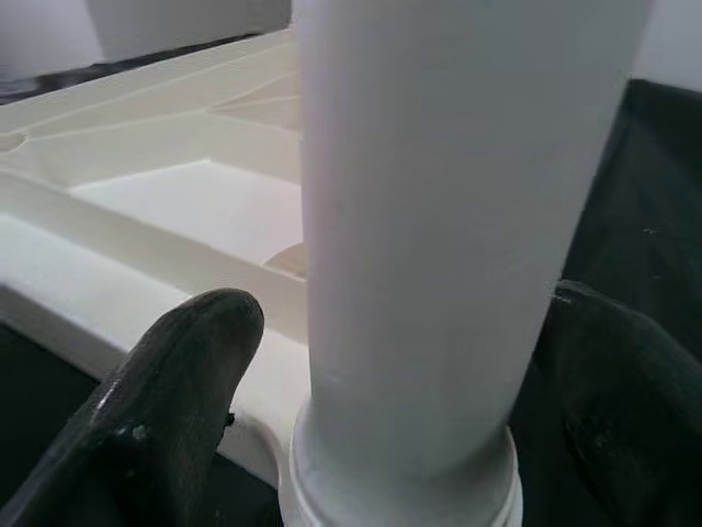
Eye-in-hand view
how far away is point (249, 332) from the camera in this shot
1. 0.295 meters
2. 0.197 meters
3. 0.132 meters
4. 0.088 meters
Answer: 4
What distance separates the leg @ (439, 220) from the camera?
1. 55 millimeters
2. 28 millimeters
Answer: 1
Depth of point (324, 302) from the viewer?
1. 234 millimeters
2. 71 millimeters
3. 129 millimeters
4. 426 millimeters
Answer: 2
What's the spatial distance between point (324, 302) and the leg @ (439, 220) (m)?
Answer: 0.025 meters
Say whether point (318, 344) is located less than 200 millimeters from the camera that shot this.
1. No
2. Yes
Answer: 2
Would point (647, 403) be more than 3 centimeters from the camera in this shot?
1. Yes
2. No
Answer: 1
